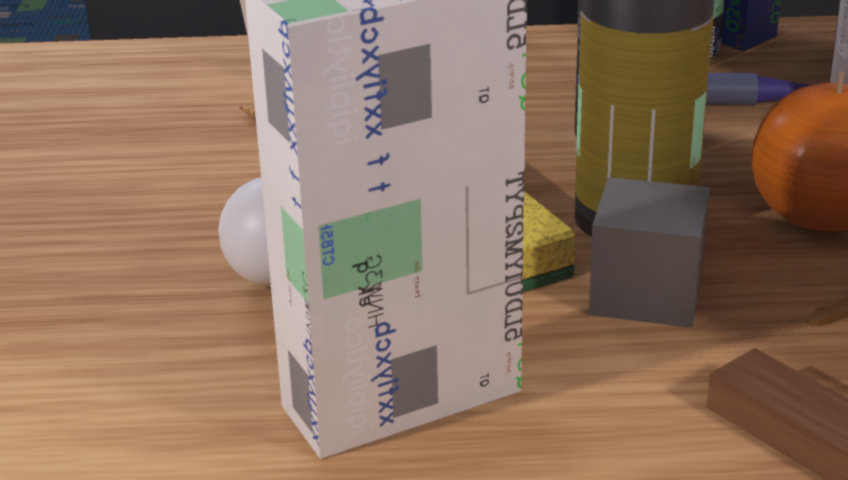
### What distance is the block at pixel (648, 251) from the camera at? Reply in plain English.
Its depth is about 0.605 meters.

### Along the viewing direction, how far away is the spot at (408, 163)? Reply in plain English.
The spot at (408, 163) sits about 0.503 meters away.

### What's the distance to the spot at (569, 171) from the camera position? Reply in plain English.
Looks like 0.747 meters.

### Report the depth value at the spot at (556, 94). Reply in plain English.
0.832 meters or so.

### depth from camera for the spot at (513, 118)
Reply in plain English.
About 0.516 meters from the camera.

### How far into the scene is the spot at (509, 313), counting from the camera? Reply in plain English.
The depth is 0.557 meters.

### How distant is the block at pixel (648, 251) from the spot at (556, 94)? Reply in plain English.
Estimated: 0.245 meters.

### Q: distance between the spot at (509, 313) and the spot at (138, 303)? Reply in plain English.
Around 0.185 meters.

